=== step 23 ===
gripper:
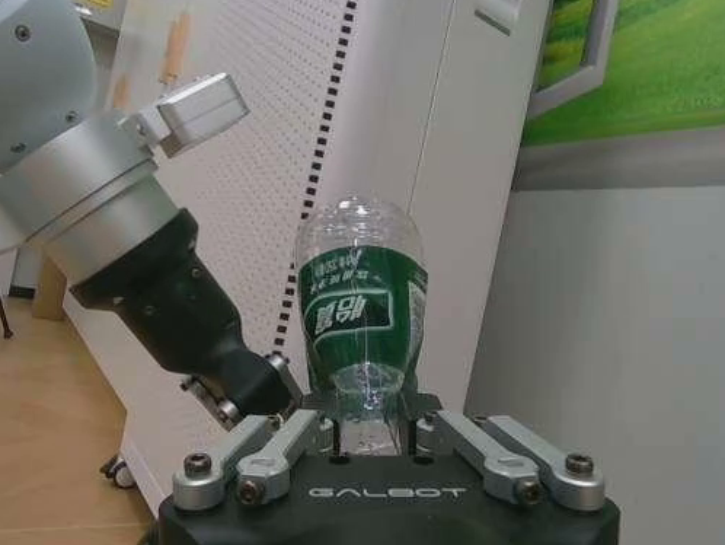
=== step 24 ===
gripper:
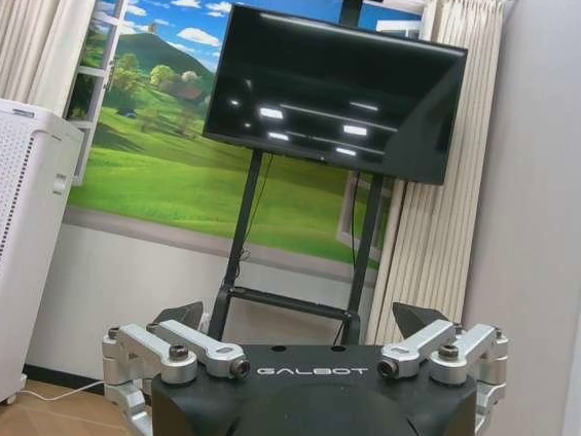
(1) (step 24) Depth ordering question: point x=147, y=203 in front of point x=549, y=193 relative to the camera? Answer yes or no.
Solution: No.
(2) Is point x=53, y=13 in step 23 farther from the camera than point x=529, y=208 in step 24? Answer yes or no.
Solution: No.
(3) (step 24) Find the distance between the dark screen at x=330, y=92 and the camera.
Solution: About 160.0 centimetres.
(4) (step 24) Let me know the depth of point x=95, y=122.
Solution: About 179.9 centimetres.
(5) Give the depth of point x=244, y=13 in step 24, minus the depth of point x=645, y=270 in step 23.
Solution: 75.4 centimetres.
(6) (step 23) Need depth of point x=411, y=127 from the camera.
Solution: About 65.5 centimetres.
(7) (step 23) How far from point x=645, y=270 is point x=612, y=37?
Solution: About 41.4 centimetres.
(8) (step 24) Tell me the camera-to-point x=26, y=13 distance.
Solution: About 167.1 centimetres.
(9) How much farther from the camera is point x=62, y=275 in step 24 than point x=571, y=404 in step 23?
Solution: 82.3 centimetres.
